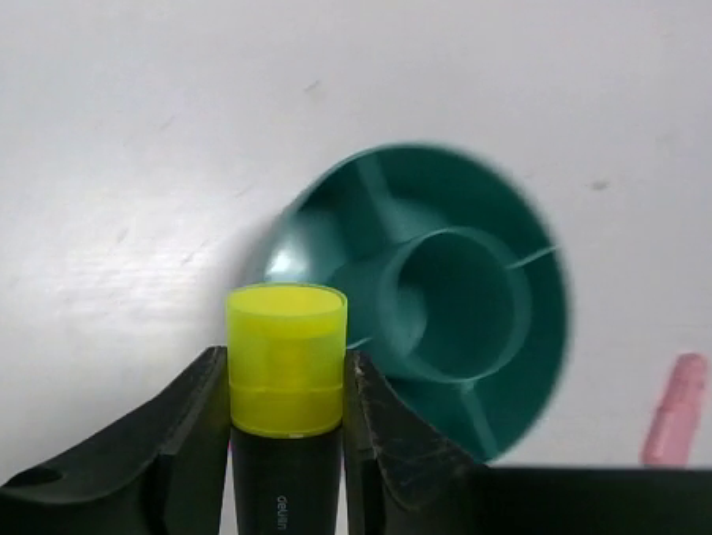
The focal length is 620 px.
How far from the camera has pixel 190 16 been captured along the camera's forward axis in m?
0.356

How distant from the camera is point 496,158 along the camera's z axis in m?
0.415

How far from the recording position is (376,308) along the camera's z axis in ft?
0.811

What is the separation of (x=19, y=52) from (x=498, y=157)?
0.954 feet

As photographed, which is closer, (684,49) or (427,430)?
(427,430)

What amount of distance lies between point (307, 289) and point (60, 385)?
0.221 meters

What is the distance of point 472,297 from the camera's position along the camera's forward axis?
0.292 metres

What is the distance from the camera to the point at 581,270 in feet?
1.398

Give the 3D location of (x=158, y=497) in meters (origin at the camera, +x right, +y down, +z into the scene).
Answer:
(-0.025, 0.029, 0.075)

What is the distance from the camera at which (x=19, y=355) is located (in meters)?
0.301

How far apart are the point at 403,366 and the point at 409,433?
0.532 ft

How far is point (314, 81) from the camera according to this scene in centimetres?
37.8

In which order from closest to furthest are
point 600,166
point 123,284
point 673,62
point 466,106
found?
1. point 123,284
2. point 466,106
3. point 600,166
4. point 673,62

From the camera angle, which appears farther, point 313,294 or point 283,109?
point 283,109

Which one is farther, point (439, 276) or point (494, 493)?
point (439, 276)

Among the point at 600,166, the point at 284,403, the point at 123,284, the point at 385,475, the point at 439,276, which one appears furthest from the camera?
the point at 600,166

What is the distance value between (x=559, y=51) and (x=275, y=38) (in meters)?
0.202

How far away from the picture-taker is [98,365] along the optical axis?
31.3 cm

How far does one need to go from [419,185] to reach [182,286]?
0.456ft

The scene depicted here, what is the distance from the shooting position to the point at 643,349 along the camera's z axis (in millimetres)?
434

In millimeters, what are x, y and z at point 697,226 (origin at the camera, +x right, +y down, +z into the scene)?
(246, -29, 466)

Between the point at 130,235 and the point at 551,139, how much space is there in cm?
28.3

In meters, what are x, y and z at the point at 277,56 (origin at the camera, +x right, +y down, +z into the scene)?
(-0.047, -0.126, 0.372)
